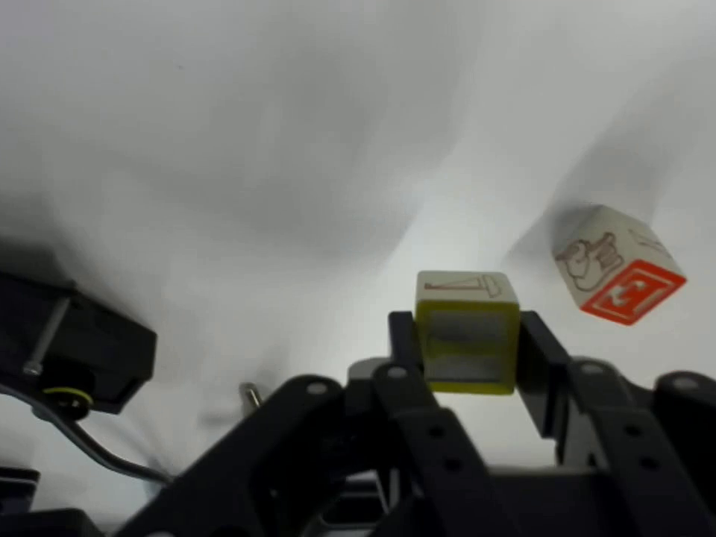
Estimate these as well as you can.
1. From the camera's viewpoint, is the spot at 30,165 closer in than the spot at 308,292?
Yep
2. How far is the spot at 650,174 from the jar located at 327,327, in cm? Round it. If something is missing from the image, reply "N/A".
N/A
3. So how far is the small letter block located at 466,339 from the spot at 177,196, in cm? Round it. If something is missing from the image, reply "N/A".
11
